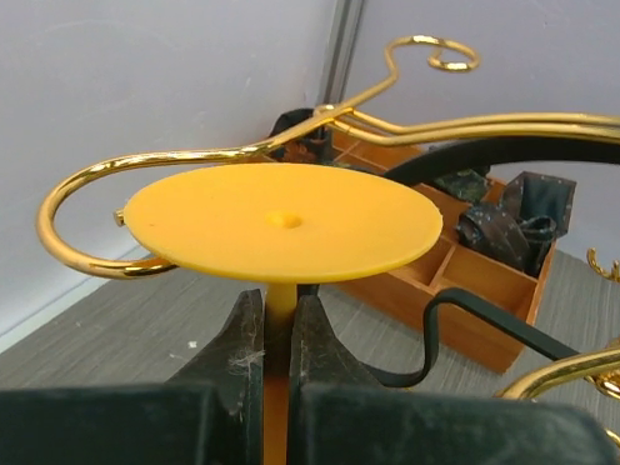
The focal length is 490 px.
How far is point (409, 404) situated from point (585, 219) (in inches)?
27.40

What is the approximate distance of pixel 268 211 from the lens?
0.122m

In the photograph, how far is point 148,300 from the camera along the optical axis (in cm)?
42.6

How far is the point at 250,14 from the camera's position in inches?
19.63

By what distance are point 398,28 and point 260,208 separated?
0.603 meters

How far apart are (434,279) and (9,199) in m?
0.362

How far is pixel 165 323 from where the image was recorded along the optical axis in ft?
1.350

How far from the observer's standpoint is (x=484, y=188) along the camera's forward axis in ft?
1.842

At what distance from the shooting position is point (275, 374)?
0.385ft

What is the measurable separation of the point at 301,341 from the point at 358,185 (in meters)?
0.053

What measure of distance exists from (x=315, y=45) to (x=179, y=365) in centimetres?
45.3

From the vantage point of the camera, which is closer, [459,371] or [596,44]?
[459,371]

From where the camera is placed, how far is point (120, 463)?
30 millimetres

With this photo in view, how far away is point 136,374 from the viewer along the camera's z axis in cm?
36.7

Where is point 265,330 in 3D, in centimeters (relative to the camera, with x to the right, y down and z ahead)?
(-1.1, 2.4, 11.7)

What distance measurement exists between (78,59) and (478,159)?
30.0 cm

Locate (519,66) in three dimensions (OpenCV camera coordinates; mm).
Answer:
(251, -199, 605)

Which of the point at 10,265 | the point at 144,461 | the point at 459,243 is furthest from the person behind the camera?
the point at 459,243

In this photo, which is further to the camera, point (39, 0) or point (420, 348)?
point (420, 348)

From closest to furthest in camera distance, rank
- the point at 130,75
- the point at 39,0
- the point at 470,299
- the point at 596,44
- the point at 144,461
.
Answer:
the point at 144,461 < the point at 470,299 < the point at 39,0 < the point at 130,75 < the point at 596,44

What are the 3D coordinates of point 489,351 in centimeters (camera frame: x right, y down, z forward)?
(15.7, 10.5, 43.3)

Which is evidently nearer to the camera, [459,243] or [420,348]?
[420,348]

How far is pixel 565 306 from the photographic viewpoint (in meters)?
0.531
